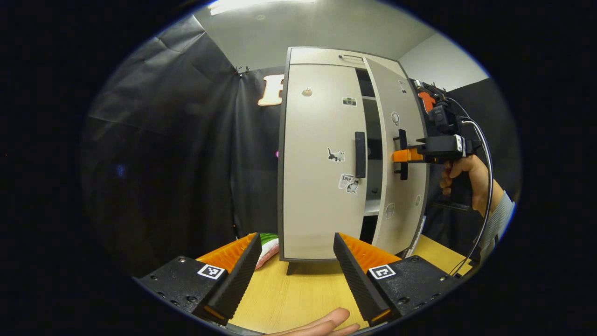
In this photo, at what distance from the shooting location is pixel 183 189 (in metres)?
0.51

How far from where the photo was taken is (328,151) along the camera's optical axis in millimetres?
420

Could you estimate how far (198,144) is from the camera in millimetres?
600

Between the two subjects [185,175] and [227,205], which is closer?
[185,175]

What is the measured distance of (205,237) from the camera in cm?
60.4

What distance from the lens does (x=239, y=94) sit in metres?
0.85

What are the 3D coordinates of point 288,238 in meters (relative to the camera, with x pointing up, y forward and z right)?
(-0.251, 0.433, -0.028)

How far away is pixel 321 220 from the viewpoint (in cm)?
42.5

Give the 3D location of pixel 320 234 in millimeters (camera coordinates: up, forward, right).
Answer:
(-231, 426, 72)

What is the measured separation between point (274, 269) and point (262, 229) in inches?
16.62

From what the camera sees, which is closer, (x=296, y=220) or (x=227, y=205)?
(x=296, y=220)

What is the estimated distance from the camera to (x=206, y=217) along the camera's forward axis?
64.6cm

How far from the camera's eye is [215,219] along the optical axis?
0.71 m

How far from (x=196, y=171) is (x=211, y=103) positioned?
41.3cm

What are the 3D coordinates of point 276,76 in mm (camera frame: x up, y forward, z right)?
(728, 830, -144)

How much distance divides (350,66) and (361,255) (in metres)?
0.63

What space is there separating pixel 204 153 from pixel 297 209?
570mm

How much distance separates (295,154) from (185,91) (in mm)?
593

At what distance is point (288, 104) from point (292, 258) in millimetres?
581

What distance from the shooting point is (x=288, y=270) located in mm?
491

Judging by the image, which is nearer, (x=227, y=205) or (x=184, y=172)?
(x=184, y=172)
